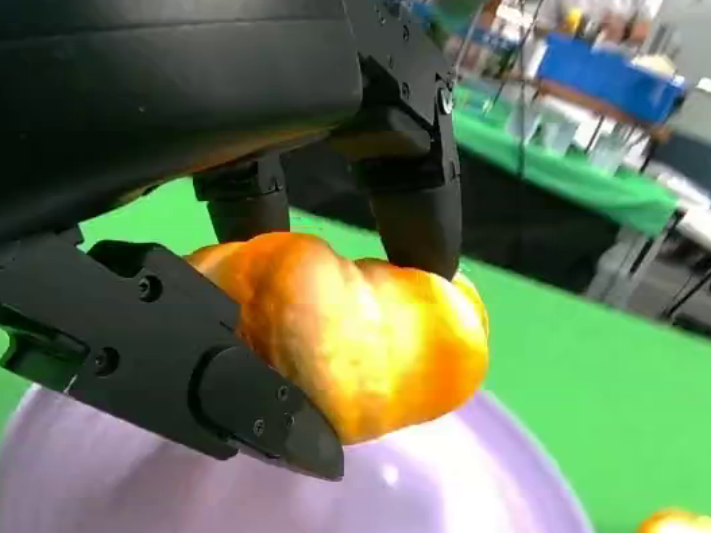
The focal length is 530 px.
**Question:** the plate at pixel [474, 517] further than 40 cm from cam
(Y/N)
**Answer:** N

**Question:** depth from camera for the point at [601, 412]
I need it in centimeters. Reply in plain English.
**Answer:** Along the camera's viewing axis, the point at [601, 412] is 32.4 cm out.

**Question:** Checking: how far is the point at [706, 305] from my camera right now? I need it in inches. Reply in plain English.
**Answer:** Relative to the camera, the point at [706, 305] sits at a depth of 111.6 in.

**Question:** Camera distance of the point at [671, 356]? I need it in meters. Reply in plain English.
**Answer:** Seen from the camera, the point at [671, 356] lies at a depth of 0.454 m.

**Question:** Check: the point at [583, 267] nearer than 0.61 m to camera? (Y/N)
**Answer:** N

